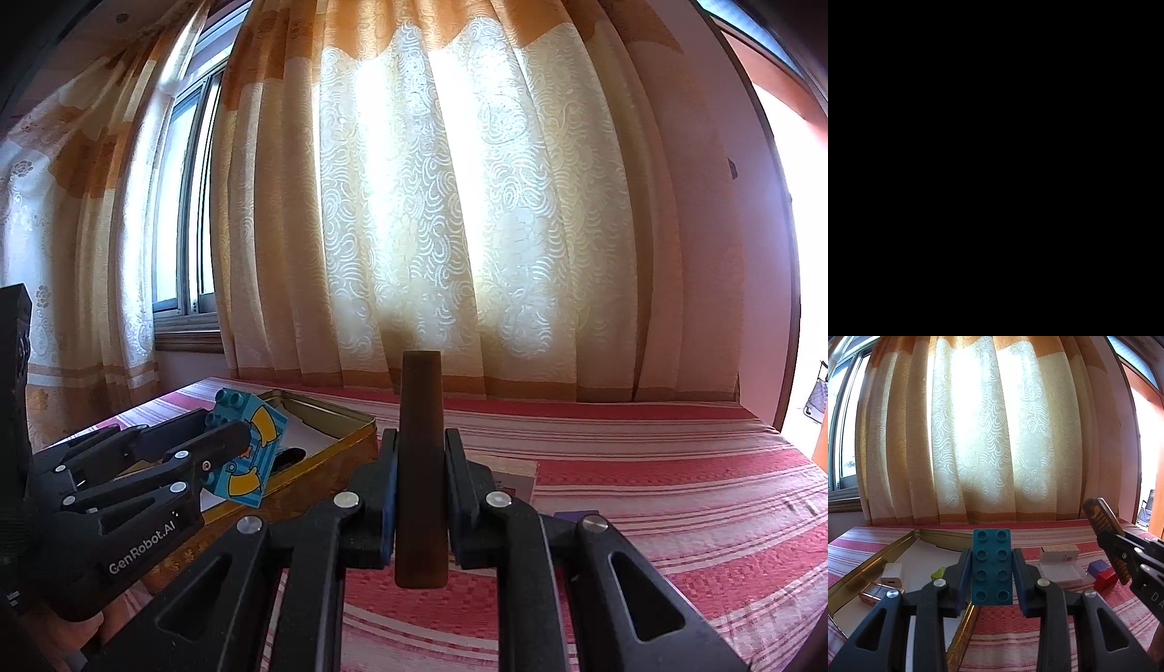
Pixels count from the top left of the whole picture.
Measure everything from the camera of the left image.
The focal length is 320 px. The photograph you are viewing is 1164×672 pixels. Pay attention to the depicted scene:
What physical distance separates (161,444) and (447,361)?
430 mm

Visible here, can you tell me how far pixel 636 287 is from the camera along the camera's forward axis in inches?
15.43

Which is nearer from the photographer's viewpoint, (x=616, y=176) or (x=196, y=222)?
(x=616, y=176)

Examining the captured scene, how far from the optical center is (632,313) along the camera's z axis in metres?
0.41

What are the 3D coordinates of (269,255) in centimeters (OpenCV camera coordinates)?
(-28.4, -19.5, 54.0)

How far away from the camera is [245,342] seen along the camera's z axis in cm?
62.4

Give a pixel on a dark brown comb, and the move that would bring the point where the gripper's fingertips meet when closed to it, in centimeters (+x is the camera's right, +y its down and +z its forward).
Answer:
(420, 465), offset (0.0, 0.0, -2.9)

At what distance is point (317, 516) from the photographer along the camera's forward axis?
0.234 ft

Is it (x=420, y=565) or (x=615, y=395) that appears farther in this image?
(x=615, y=395)

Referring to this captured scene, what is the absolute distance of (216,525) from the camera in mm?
168

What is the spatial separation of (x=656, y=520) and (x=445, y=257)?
428mm

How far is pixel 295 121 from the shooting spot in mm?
448

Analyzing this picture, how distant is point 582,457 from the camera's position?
1.040 ft

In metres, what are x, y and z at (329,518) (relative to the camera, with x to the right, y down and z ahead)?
(-0.022, 0.041, 0.070)

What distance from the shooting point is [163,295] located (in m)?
0.92

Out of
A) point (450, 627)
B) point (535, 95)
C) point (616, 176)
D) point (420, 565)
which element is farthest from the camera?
point (535, 95)

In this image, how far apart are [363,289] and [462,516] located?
1.547ft

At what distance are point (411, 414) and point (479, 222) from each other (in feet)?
1.39
